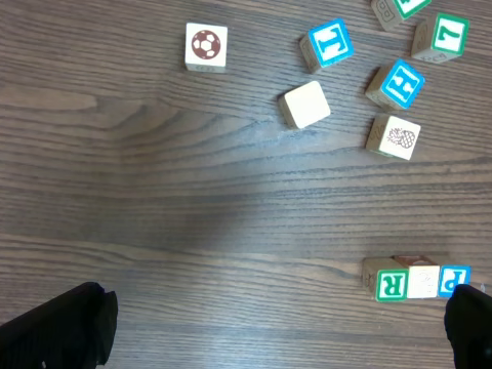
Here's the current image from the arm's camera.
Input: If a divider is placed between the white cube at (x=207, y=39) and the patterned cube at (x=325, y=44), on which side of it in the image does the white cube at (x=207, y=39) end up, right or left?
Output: left
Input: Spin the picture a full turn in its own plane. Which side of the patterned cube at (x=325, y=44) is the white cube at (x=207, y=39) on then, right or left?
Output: left
